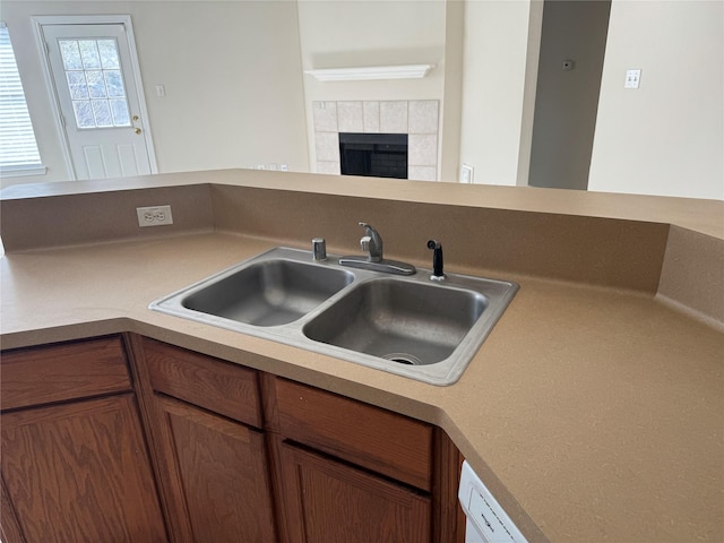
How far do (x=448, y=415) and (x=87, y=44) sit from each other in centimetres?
564

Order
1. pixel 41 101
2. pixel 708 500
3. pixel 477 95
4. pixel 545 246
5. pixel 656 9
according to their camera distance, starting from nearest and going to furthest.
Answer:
pixel 708 500 → pixel 545 246 → pixel 656 9 → pixel 477 95 → pixel 41 101

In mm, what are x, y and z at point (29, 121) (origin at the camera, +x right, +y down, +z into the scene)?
(-3440, -1553, 4797)

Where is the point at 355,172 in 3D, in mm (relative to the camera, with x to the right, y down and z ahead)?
(-71, -1130, 5285)

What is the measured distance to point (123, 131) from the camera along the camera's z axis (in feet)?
16.5

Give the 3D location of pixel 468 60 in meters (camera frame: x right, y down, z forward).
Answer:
(0.98, -1.93, 4.24)

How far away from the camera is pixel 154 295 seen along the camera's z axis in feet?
3.95

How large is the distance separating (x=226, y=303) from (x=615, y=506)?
106 cm

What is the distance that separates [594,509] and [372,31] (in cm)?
493

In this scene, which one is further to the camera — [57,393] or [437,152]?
[437,152]

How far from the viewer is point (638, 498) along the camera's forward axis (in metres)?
0.58

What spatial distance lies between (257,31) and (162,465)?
5.11 m

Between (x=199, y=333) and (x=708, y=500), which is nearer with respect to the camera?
(x=708, y=500)

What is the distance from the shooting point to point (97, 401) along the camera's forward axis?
1153 millimetres

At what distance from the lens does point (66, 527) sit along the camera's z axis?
124 cm

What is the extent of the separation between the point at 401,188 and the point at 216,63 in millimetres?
4527

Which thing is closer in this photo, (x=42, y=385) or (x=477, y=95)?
(x=42, y=385)

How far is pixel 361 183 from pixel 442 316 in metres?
0.60

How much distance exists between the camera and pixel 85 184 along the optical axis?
1.71m

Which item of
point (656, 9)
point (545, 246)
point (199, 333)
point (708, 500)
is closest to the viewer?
point (708, 500)

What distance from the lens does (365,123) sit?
495 cm

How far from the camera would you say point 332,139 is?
5.25 meters

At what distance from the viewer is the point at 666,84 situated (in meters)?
2.59
